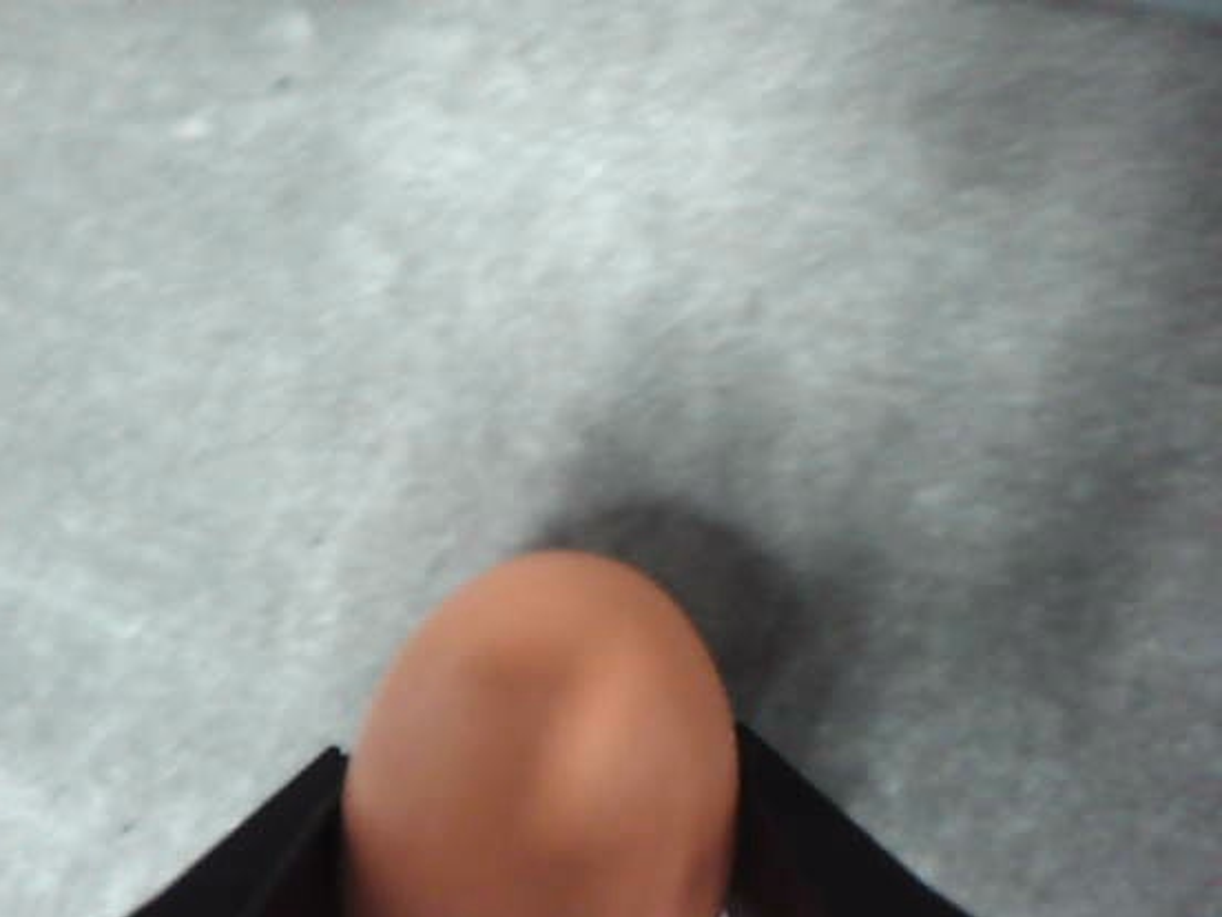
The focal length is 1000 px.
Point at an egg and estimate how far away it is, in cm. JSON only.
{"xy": [541, 796], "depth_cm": 8.8}
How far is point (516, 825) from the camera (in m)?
0.088
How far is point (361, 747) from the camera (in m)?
0.101
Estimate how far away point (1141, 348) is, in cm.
11.6
